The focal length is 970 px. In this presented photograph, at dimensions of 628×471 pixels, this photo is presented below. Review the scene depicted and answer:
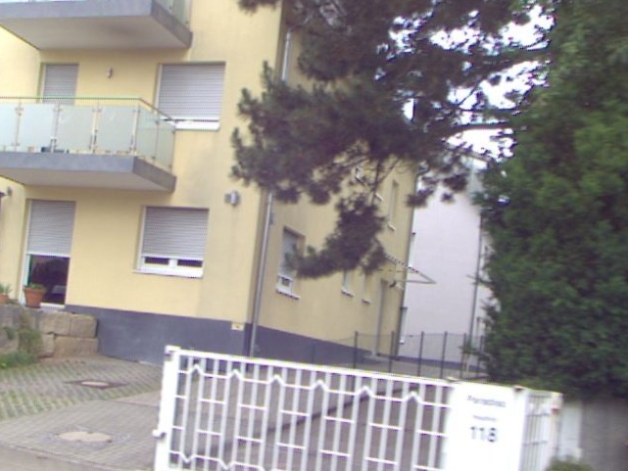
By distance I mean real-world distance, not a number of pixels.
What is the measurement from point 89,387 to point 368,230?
507 cm

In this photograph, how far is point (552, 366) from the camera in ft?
31.3

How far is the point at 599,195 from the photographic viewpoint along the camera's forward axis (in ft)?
28.1

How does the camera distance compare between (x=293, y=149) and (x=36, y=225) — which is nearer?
(x=293, y=149)

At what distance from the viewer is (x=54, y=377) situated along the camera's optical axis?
619 inches

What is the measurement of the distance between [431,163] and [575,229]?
3.40m

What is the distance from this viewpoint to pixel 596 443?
9.55 metres

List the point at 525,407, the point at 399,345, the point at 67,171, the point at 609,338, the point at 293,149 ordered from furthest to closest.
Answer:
the point at 399,345
the point at 67,171
the point at 293,149
the point at 609,338
the point at 525,407

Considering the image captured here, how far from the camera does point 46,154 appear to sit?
67.2 feet

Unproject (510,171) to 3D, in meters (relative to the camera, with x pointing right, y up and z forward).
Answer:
(1.82, 0.55, 9.40)

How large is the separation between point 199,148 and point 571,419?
1101 cm

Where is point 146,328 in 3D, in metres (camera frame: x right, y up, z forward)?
(-3.31, -1.76, 18.72)

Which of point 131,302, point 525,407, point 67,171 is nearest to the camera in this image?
point 525,407

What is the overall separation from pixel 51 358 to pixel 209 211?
4.09 m

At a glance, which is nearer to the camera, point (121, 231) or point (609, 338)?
point (609, 338)

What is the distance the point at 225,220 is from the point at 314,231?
11.7ft

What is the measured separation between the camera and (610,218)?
358 inches

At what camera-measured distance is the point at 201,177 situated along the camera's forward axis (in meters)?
18.8

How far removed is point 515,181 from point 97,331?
11.7 metres

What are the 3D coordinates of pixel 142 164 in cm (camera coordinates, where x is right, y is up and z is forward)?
(-313, 123, 1758)

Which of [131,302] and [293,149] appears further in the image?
[131,302]

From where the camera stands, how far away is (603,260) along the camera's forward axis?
8901 millimetres

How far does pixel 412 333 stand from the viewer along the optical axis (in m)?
37.4
